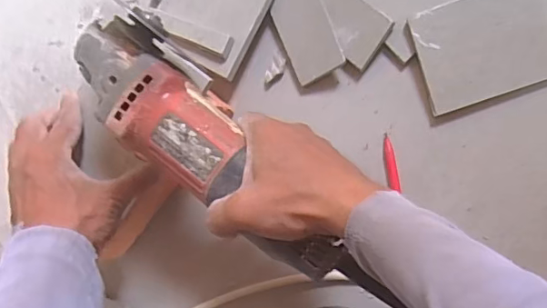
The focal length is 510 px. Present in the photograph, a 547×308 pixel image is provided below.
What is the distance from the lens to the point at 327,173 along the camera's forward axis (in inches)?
12.57

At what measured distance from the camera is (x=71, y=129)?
18.73 inches

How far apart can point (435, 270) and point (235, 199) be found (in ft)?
0.45

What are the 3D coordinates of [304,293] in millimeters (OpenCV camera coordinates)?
(33, 142, 508)

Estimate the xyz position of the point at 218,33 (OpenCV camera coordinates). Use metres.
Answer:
(-0.045, -0.108, 0.501)

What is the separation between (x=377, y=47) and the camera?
47.1 cm

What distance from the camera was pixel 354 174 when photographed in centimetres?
31.9

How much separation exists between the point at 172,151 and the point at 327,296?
0.740 feet

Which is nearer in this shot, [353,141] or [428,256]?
[428,256]

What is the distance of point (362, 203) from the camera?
0.29 metres

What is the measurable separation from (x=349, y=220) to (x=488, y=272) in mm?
86

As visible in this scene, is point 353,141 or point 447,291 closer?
point 447,291

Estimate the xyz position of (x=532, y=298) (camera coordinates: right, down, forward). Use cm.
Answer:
(13.4, 7.4, 23.7)

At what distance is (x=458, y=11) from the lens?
0.45 metres

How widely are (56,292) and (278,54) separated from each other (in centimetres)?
27.9

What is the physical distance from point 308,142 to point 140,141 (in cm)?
12.3

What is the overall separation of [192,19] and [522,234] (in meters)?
0.37

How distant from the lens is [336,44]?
0.48m

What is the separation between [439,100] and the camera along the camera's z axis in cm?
45.3

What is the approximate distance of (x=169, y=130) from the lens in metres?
0.38
